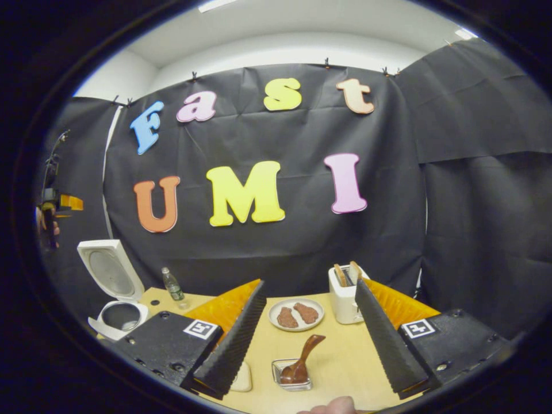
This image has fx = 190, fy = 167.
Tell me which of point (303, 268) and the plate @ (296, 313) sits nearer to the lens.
That's the plate @ (296, 313).

